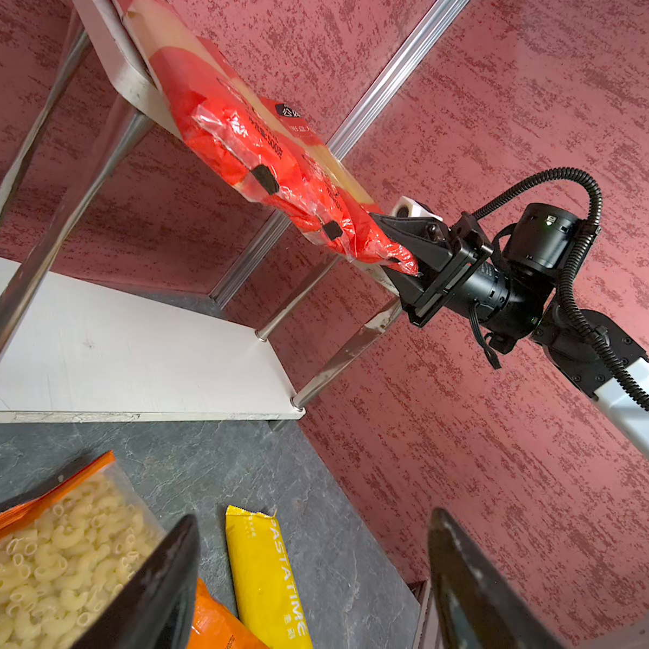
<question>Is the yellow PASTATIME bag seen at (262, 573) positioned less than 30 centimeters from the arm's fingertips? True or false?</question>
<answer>false</answer>
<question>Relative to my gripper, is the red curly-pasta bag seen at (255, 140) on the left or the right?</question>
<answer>left</answer>
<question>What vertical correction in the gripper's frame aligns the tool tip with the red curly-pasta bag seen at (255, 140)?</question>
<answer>8.2 centimeters up</answer>
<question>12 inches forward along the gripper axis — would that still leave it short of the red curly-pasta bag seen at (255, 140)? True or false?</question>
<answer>false</answer>
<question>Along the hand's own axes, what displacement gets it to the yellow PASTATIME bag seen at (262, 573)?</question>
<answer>5.9 centimeters left / 35.6 centimeters down / 20.2 centimeters forward</answer>
